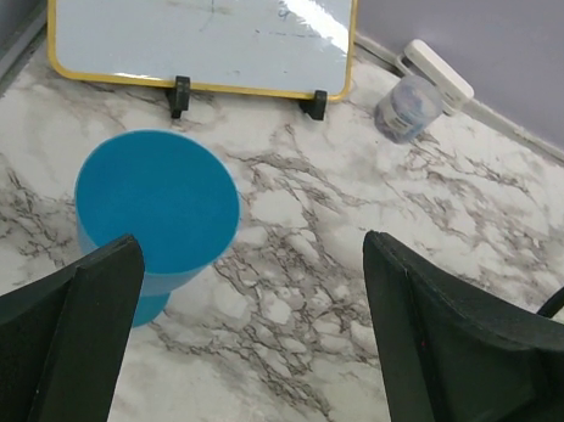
**how far ahead along the gripper direction is the blue bowl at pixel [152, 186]
A: 8.9 in
B: 4.3 in
C: 2.0 in
D: 18.7 in**
B

**On which side, left or right, of the fingers is the blue bowl?
A: left
B: right**
A

